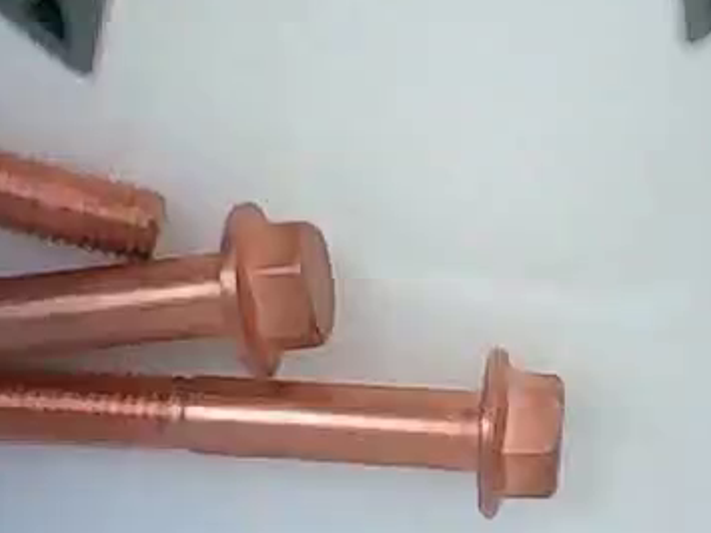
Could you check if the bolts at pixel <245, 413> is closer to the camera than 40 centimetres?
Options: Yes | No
Yes
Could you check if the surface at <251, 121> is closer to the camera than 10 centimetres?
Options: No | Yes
No
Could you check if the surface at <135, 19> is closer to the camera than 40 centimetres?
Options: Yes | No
Yes
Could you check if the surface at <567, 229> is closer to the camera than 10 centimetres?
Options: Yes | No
No
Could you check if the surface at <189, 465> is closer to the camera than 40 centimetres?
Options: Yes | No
Yes
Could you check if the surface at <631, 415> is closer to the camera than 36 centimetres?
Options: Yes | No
Yes
